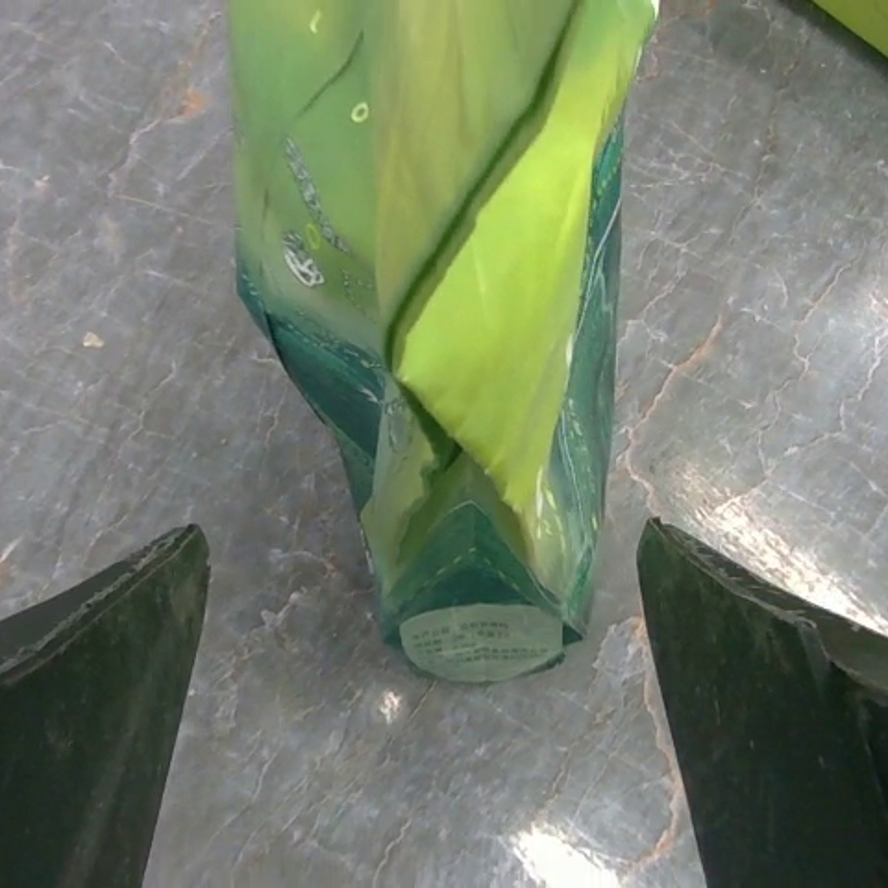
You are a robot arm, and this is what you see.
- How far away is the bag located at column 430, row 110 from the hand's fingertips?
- 3.3 inches
